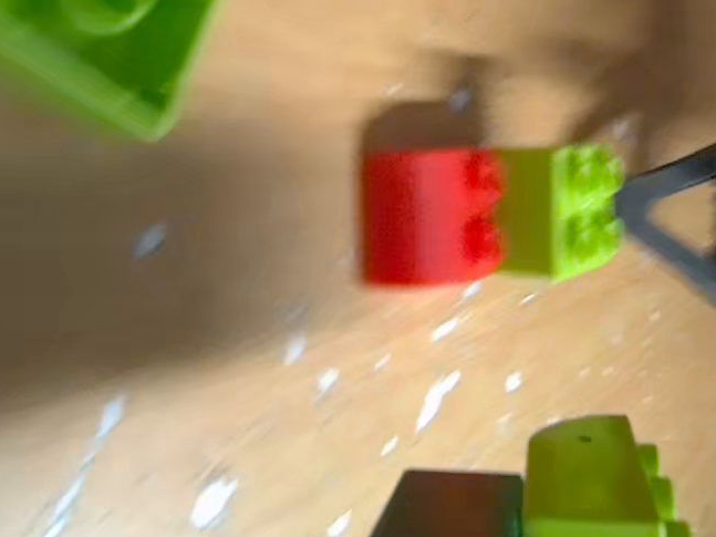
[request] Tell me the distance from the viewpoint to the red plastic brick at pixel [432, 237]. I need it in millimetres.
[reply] 181
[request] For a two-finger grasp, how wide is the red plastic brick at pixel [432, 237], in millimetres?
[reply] 34
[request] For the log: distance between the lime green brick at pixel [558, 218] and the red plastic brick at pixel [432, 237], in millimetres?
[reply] 33
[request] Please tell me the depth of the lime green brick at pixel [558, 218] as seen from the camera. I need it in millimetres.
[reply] 189
